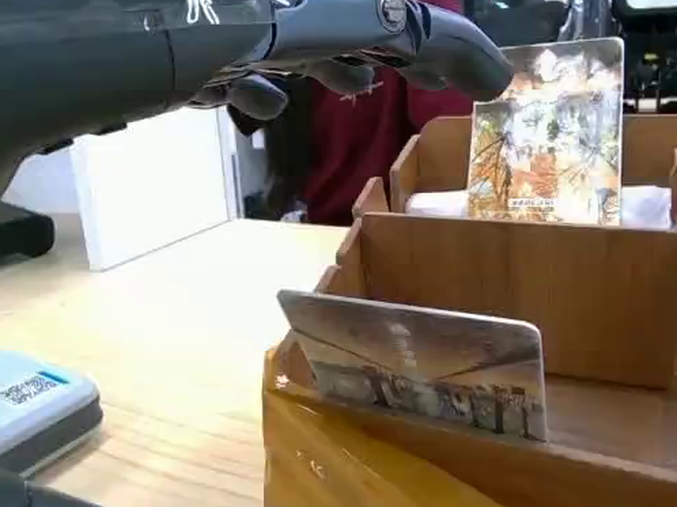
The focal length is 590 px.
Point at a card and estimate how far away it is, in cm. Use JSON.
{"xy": [544, 132], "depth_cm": 20.4}
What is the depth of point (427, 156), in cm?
23.2
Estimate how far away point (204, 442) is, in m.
0.249
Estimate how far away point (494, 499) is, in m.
0.115
